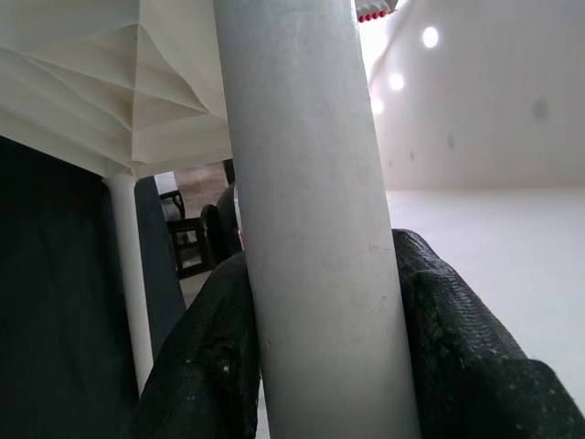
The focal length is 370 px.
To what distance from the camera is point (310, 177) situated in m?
0.07

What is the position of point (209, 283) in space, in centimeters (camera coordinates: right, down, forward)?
(-1.8, 1.5, 7.6)

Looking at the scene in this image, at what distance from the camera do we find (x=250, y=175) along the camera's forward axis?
2.79 inches

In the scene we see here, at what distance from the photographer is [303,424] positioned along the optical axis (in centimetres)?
6.9

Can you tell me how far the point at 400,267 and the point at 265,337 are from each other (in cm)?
3.1

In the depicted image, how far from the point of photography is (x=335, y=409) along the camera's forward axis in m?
0.07

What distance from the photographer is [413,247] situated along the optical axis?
0.266 ft

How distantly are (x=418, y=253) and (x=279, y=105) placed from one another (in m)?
0.04

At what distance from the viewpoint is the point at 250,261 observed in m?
0.07

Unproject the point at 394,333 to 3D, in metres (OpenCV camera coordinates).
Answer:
(0.018, 0.022, 0.067)

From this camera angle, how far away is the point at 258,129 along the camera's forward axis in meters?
0.07

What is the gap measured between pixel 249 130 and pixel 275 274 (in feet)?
0.09

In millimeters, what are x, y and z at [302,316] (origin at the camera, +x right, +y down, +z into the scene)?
(1, 19, 67)

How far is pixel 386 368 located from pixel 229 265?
0.04 meters

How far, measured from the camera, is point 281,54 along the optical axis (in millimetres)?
66

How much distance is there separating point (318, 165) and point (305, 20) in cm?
2.6

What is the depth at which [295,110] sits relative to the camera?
67 mm
